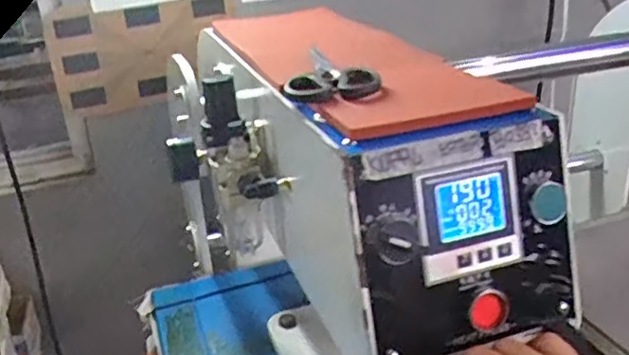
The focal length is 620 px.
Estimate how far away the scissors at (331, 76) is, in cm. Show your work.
Edges: (282, 90), (381, 79)
Physical size across the line of sight ≈ 7.9 cm
Apparent size = √((381 - 282)² + (90 - 79)²) = 100 px
Distance from the camera = focal length × physical size / apparent size = 620 × 7.9 / 100 = 49.0 cm
